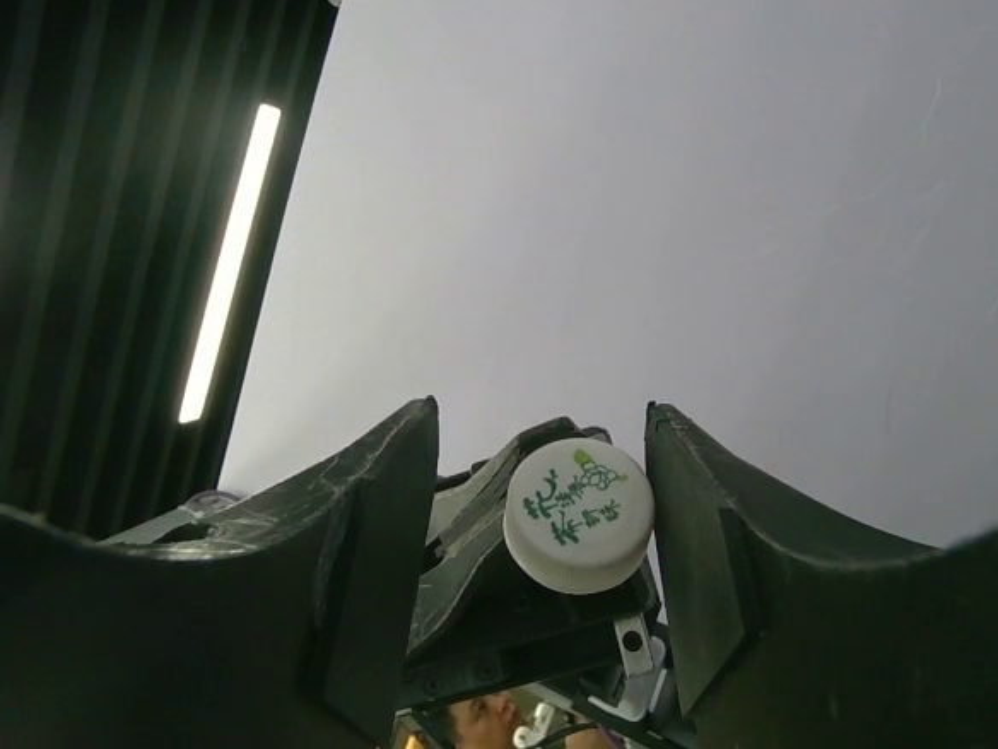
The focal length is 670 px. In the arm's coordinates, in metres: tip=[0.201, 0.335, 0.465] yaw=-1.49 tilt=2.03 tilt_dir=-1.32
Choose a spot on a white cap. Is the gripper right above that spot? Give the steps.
White cap: at (578, 505)
Spot straight below the gripper: (583, 440)
Offset right in the image ≈ -0.016 m
Offset up in the image ≈ -0.006 m
Image right, in the arm's axes = (cos(yaw), sin(yaw)) = (cos(-1.49), sin(-1.49)) = (0.081, -0.997)
Image up, in the arm's axes = (-sin(yaw), cos(yaw)) = (0.997, 0.081)
Move = offset right · image right + offset up · image up = -0.016 · (0.081, -0.997) + (-0.006) · (0.997, 0.081) = (-0.007, 0.015) m
Goal = tip + move = (0.201, 0.335) + (-0.007, 0.015) = (0.194, 0.350) m
Length of the move = √((-0.007)² + 0.015²) = 0.017 m
Lined up (within 0.02 m)? 0.017 < 0.02, so yes
